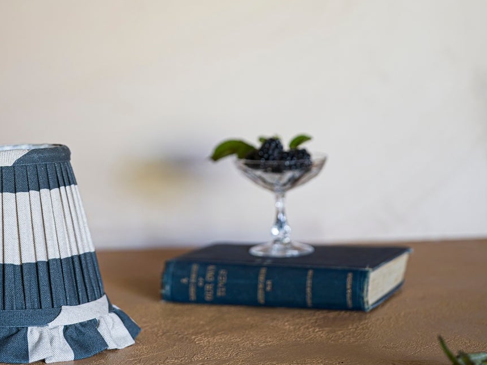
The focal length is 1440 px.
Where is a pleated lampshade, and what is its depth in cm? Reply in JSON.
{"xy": [4, 264], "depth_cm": 105.9}
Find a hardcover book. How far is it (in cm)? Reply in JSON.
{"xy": [287, 276], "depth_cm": 120.9}
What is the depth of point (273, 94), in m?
1.540
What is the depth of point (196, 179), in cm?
154.3
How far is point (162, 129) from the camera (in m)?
1.543
